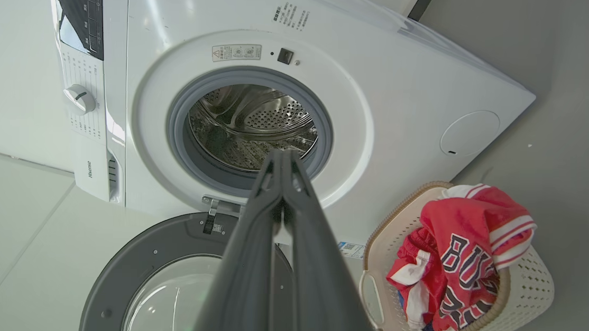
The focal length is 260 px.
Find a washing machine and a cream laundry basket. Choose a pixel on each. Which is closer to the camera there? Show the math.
Washing machine: at (232, 62), depth ~ 43.5 cm
Cream laundry basket: at (524, 301), depth ~ 33.1 cm
Compare the depths: 33.1 < 43.5
Closer: cream laundry basket
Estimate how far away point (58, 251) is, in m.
1.15
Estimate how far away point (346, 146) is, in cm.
54.1
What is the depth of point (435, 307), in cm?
48.9
